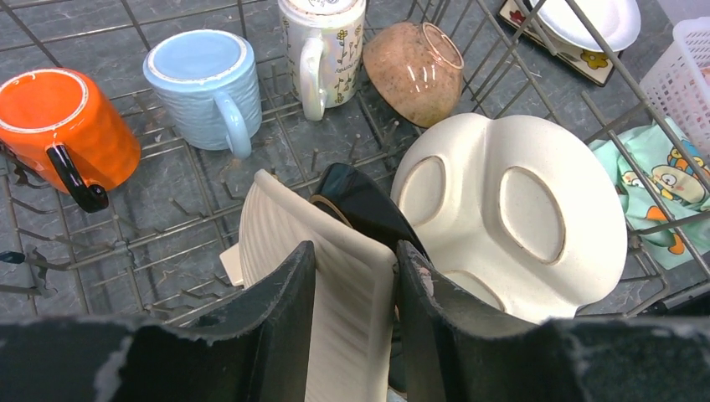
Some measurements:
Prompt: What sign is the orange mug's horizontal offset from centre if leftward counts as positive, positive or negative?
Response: Positive.

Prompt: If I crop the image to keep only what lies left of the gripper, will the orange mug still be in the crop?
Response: Yes.

